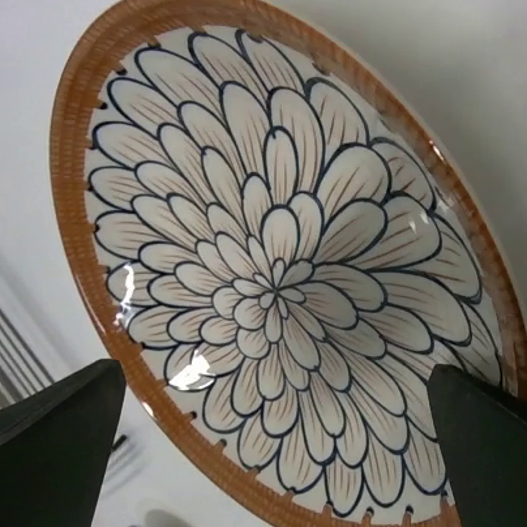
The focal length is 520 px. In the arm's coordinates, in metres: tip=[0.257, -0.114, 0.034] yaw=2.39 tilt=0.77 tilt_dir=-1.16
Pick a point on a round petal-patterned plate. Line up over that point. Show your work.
Round petal-patterned plate: pixel (282, 252)
Where the gripper would land: (356, 314)
Error right in the image ≈ -0.032 m
Error up in the image ≈ 0.014 m
Image right, in the arm's axes = (cos(yaw), sin(yaw)) = (cos(2.39), sin(2.39)) = (-0.731, 0.683)
Image up, in the arm's axes = (-sin(yaw), cos(yaw)) = (-0.683, -0.731)
Move = error right × image right + error up × image up = -0.032 × (-0.731, 0.683) + 0.014 × (-0.683, -0.731) = (0.014, -0.032) m
Goal = tip + move = (0.257, -0.114) + (0.014, -0.032) = (0.271, -0.146) m
Distance to move = √(0.014² + (-0.032)²) = 0.035 m
Lined up to begin with (within 0.02 m)? 0.035 ≥ 0.02, so no
